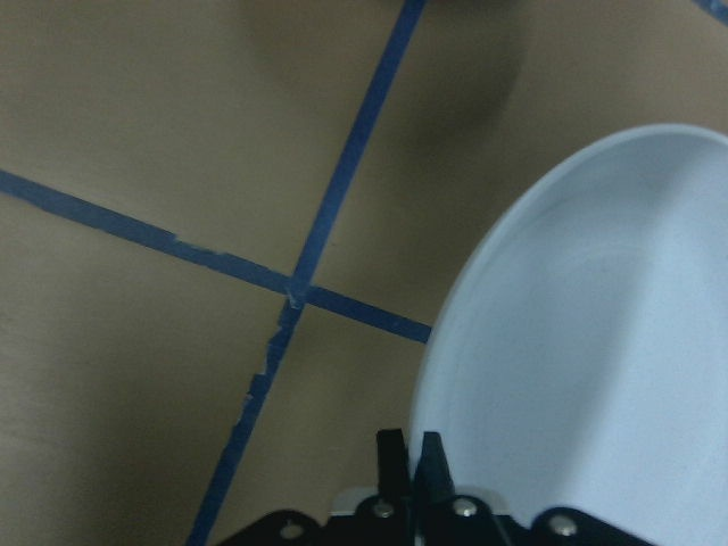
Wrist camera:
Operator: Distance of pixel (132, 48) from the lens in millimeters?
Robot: 231 mm
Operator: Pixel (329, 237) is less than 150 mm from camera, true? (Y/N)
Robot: N
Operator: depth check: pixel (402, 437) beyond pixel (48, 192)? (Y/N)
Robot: N
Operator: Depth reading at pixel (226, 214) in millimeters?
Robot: 251 mm
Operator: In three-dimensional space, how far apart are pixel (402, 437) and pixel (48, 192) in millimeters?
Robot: 187 mm
